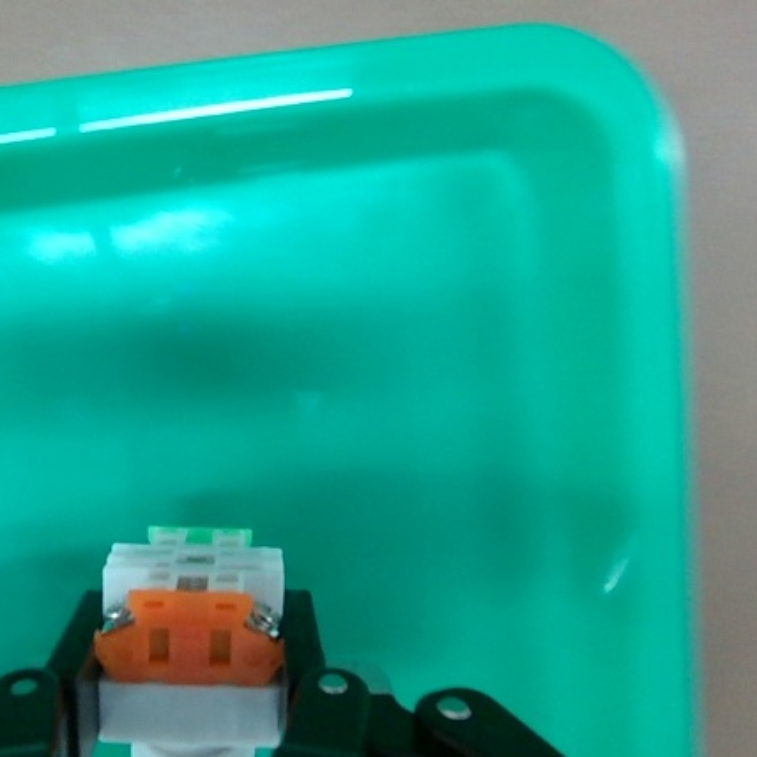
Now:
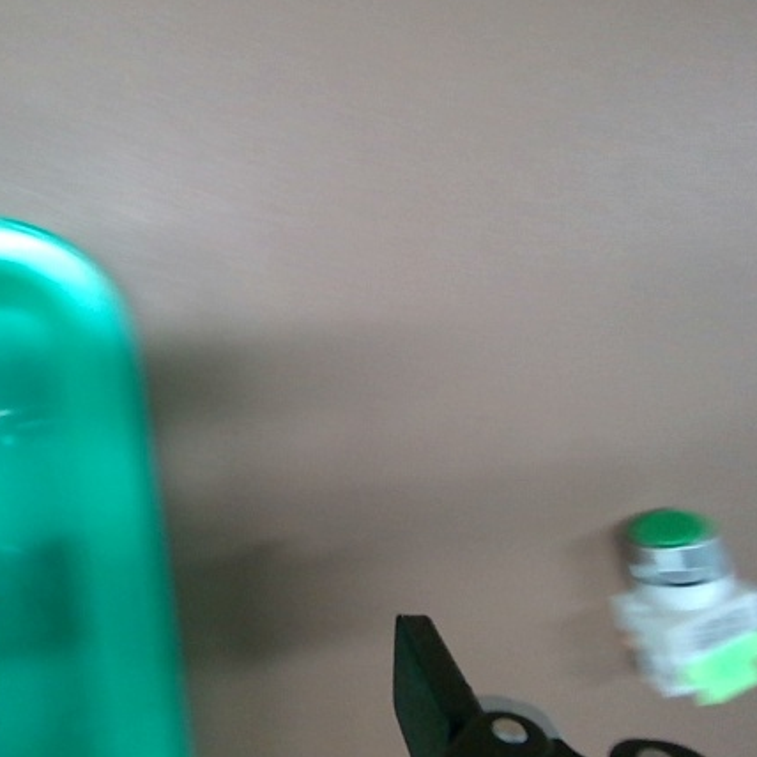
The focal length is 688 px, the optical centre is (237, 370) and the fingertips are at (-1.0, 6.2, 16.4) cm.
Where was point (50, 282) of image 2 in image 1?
[600, 117]
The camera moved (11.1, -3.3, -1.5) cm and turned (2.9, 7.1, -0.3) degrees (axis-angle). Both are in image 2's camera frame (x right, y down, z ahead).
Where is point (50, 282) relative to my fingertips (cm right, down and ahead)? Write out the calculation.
Match in image 1: (600, 117)
Lens distortion: small
With the camera's turn undone = (600, 117) rotated by (-2.9, -7.1, 0.3) degrees = (493, 170)
Shift in x = 493 - 50 = 443 px
Pixels from centre = 493 - 237 = 256 px
Depth = (focal length * move right - pixels from centre * move ahead) / shift = (688 * 11.1 - 256 * (-1.5)) / 443 = (7636.8 - (-384)) / 443 = 8020.8 / 443 = 18.1 cm
Right of the camera = (x - centre x) * depth / focal length = (50 - 237) * 18.1 / 688 = -4.9 cm
Down from the camera = (y - centre y) * depth / focal length = (282 - 370) * 18.1 / 688 = -2.3 cm
From the fingertips = (right, down, depth) - fingertips = (-4.9, -2.3, 18.1) - (-1.0, 6.2, 16.4) = (-3.9, -8.5, 1.7) cm
Between the fingers? no
